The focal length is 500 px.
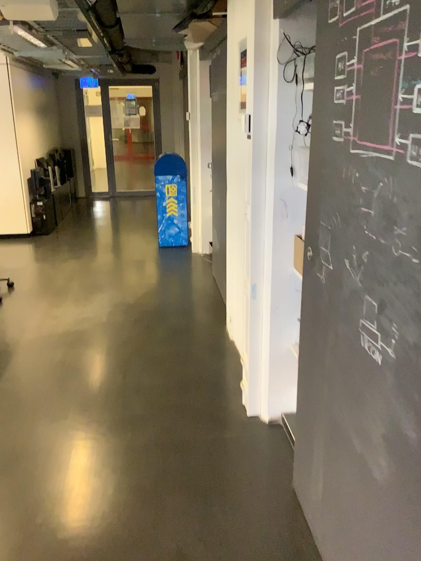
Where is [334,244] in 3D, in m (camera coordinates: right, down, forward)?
(0.38, -0.11, 1.54)

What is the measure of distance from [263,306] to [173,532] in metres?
1.05

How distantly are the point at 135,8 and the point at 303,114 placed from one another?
2.15 meters

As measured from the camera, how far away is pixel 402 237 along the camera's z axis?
1101 millimetres

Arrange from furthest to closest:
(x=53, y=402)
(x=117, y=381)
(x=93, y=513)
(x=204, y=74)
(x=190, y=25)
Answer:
1. (x=204, y=74)
2. (x=190, y=25)
3. (x=117, y=381)
4. (x=53, y=402)
5. (x=93, y=513)

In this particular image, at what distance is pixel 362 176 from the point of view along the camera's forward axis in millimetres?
1297

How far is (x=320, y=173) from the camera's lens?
162 cm

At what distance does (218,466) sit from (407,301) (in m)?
1.49

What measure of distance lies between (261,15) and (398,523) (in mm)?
1904

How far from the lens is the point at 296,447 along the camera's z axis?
7.09ft

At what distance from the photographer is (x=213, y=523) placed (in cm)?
198

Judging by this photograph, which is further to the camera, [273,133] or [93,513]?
[273,133]

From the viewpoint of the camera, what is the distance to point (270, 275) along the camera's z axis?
2.39m

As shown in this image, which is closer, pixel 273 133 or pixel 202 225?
pixel 273 133

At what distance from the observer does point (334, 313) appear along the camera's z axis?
1.56 metres

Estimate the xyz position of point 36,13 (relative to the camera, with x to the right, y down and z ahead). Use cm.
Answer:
(-100, -153, 284)

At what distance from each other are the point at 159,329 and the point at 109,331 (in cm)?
36

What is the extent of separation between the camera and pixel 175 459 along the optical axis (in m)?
2.34

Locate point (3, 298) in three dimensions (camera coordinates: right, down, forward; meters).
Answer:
(-1.75, 0.16, 4.24)

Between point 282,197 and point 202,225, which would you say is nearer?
point 282,197

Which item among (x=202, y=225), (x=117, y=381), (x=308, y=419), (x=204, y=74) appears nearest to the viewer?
(x=308, y=419)

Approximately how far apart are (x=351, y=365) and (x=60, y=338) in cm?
258

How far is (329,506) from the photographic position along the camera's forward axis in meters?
1.69
